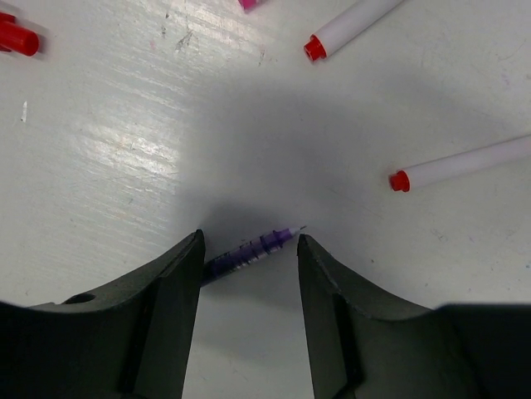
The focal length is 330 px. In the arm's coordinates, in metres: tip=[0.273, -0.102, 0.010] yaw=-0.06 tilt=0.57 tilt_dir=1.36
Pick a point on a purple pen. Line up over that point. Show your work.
Purple pen: at (260, 247)
Going straight down, the gripper lands at: (251, 236)
Offset right in the image ≈ 0.005 m
Offset up in the image ≈ -0.005 m
Image right, in the arm's axes = (cos(yaw), sin(yaw)) = (cos(-0.06), sin(-0.06)) = (0.998, -0.060)
Image up, in the arm's axes = (-sin(yaw), cos(yaw)) = (0.060, 0.998)
Move = offset right × image right + offset up × image up = 0.005 × (0.998, -0.060) + (-0.005) × (0.060, 0.998) = (0.005, -0.005) m
New position = tip + move = (0.273, -0.102) + (0.005, -0.005) = (0.278, -0.107) m
Distance to move = √(0.005² + (-0.005)²) = 0.007 m
Lined up to begin with (within 0.02 m)? 0.007 < 0.02, so yes
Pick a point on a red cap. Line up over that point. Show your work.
Red cap: at (314, 49)
Going straight down, the gripper lands at: (251, 236)
Offset right in the image ≈ 0.023 m
Offset up in the image ≈ 0.080 m
Image right, in the arm's axes = (cos(yaw), sin(yaw)) = (cos(-0.06), sin(-0.06)) = (0.998, -0.060)
Image up, in the arm's axes = (-sin(yaw), cos(yaw)) = (0.060, 0.998)
Move = offset right × image right + offset up × image up = 0.023 × (0.998, -0.060) + 0.080 × (0.060, 0.998) = (0.028, 0.078) m
New position = tip + move = (0.273, -0.102) + (0.028, 0.078) = (0.301, -0.024) m
Distance to move = √(0.028² + 0.078²) = 0.083 m
Lined up to begin with (within 0.02 m)? 0.083 ≥ 0.02, so no
